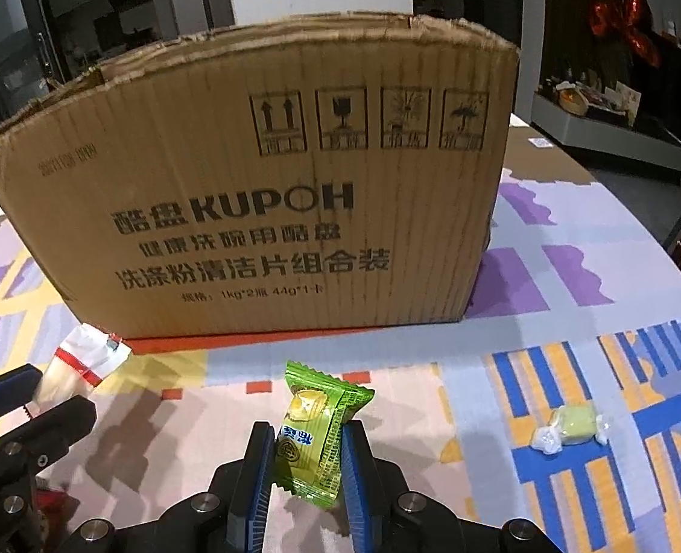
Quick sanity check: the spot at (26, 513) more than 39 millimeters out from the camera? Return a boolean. true
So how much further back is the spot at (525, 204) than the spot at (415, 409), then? approximately 132 millimeters
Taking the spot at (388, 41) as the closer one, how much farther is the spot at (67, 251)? approximately 47 millimeters
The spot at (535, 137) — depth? approximately 429 millimeters
